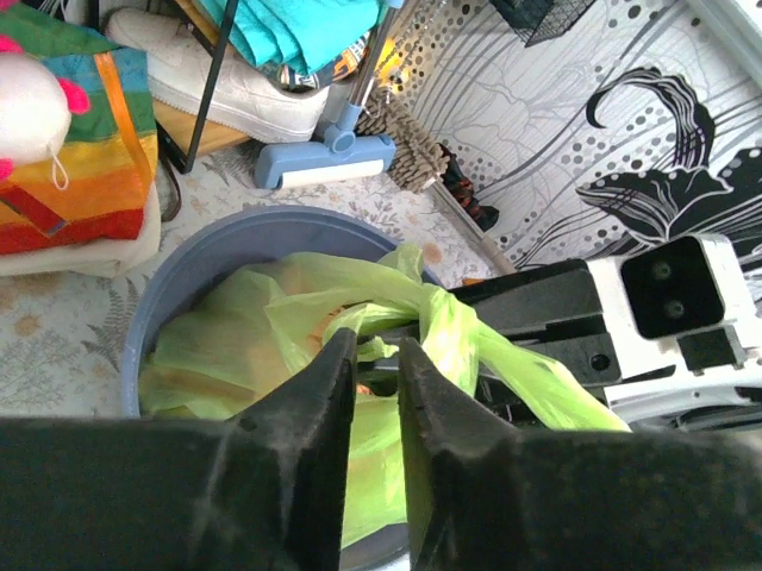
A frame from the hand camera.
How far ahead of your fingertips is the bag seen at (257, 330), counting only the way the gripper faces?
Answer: 0.036 m
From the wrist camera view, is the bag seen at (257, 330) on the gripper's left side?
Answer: Yes
